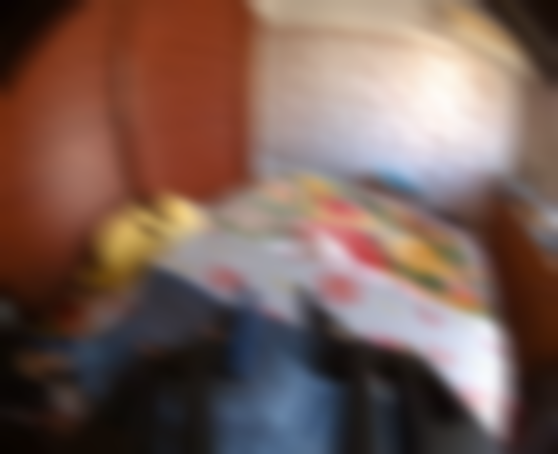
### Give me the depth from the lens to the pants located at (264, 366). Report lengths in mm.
176 millimeters

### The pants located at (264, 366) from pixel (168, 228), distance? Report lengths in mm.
524 millimeters

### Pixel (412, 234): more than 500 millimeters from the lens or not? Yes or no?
yes

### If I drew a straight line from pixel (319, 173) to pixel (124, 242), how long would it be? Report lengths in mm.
1849 millimeters

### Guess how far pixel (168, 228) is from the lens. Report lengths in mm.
580 millimeters

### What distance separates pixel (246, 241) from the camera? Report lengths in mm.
397 millimeters

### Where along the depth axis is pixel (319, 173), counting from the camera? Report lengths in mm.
2002 millimeters

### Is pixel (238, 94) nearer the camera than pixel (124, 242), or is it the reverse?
pixel (124, 242)

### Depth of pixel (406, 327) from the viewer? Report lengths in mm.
247 millimeters

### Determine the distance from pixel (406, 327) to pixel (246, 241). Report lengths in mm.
301 millimeters

